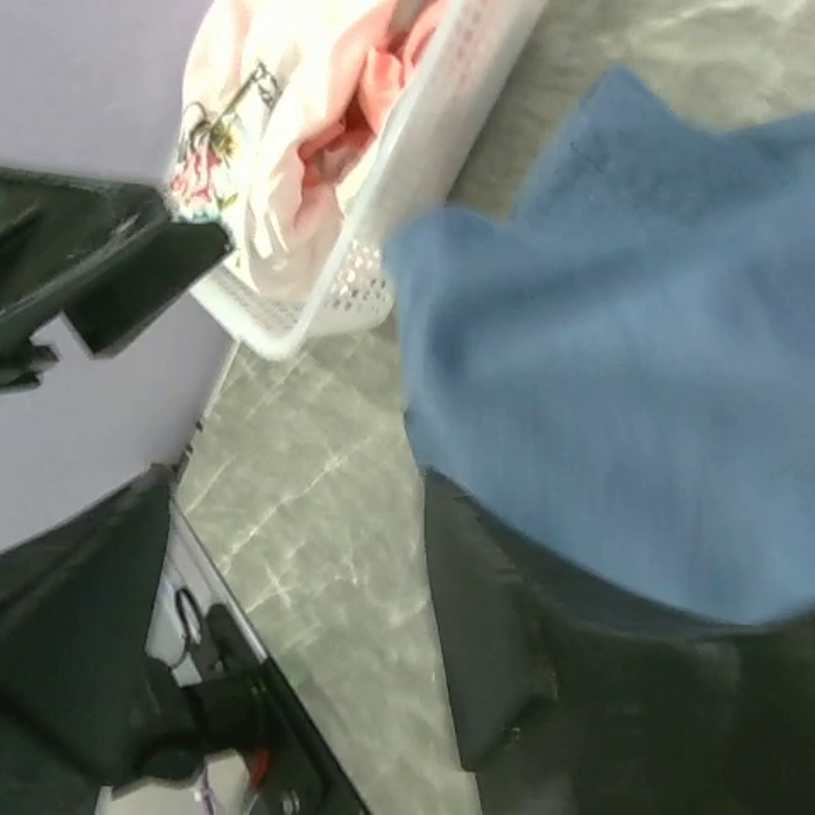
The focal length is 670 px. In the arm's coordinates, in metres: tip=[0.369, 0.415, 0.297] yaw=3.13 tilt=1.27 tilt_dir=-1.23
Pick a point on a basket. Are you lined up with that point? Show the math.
Basket: pixel (389, 204)
Going straight down, the gripper lands at: (723, 527)
Offset right in the picture ≈ -0.140 m
Offset up in the picture ≈ 0.202 m
Picture right, in the arm's axes = (cos(yaw), sin(yaw)) = (cos(3.13), sin(3.13)) = (-1.000, 0.012)
Picture up, in the arm's axes = (-sin(yaw), cos(yaw)) = (-0.012, -1.000)
Move = offset right · picture right + offset up · picture up = -0.140 · (-1.000, 0.012) + 0.202 · (-0.012, -1.000) = (0.138, -0.204) m
Target = tip + move = (0.369, 0.415) + (0.138, -0.204) = (0.507, 0.211) m
Length of the move = √(0.138² + (-0.204)²) = 0.246 m
Lined up (within 0.02 m)? 0.246 ≥ 0.02, so no
